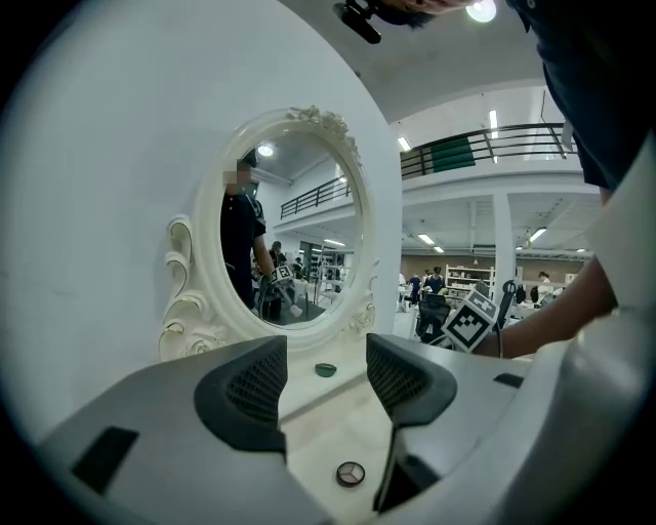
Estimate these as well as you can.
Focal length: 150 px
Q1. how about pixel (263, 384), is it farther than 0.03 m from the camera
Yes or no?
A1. yes

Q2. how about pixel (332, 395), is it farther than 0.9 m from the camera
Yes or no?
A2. no

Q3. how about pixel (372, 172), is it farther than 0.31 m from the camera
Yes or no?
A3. yes

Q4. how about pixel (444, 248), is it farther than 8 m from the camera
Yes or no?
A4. no

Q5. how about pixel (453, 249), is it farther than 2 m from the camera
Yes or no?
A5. yes

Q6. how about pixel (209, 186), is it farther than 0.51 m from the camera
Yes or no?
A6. no

